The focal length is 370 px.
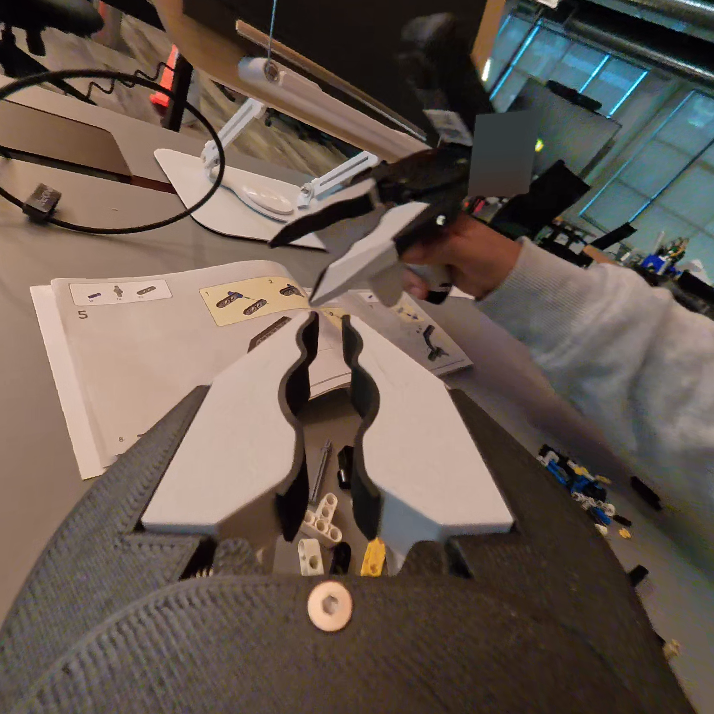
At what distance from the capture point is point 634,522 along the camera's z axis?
362 millimetres

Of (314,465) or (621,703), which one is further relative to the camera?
(314,465)

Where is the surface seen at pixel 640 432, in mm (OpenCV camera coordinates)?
(219, 59, 306)

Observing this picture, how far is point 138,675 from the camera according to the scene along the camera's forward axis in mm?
43

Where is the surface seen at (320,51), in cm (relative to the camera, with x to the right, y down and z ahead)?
(-3.0, -23.8, 28.8)

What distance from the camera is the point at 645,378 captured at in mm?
290

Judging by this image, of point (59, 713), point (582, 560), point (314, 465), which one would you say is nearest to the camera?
point (59, 713)

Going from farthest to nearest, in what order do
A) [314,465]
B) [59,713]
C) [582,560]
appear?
[314,465] > [582,560] > [59,713]

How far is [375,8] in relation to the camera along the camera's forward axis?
0.30 metres

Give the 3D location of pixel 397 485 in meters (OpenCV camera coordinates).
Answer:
(0.007, 0.024, 0.072)

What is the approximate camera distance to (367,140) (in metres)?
0.35

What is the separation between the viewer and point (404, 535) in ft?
0.23

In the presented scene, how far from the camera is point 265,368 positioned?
0.10 meters

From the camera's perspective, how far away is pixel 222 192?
40.7cm

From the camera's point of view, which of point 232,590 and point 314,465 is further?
point 314,465

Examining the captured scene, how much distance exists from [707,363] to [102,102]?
9.649 feet

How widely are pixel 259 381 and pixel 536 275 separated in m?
0.27

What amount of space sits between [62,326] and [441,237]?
250 mm

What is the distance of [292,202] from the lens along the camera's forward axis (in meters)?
0.49

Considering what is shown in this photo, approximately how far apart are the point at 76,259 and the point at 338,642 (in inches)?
11.04

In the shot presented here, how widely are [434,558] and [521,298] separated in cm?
28.6

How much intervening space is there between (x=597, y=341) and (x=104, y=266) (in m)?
0.36
